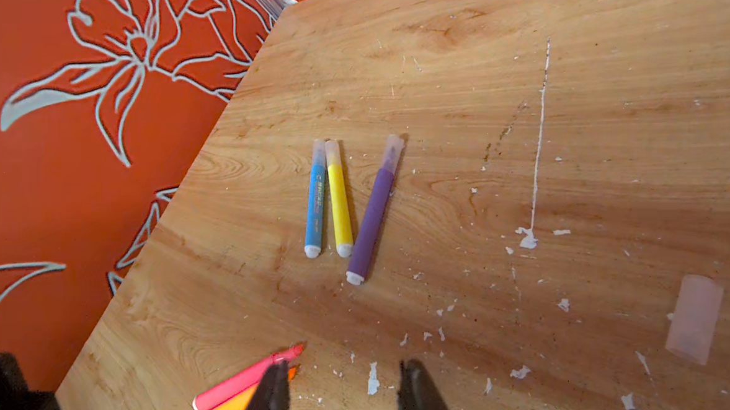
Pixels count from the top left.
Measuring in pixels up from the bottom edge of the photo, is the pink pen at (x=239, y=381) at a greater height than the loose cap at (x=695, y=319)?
no
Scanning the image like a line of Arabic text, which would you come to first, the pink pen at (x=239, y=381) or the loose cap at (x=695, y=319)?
the loose cap
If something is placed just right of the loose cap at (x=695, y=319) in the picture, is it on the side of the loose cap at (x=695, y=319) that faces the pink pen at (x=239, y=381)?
no
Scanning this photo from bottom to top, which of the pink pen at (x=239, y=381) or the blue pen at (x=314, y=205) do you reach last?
the blue pen
